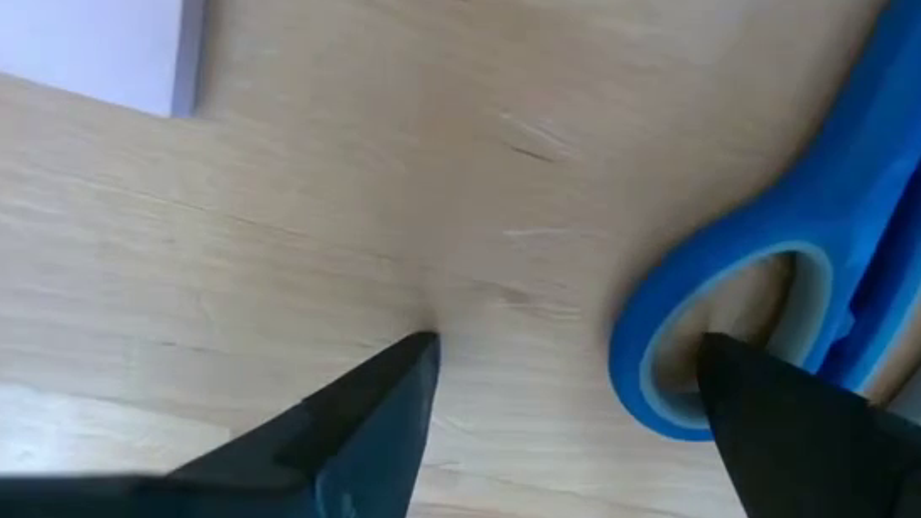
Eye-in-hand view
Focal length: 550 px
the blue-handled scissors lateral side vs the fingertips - right
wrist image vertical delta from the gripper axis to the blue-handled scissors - 39 millimeters up
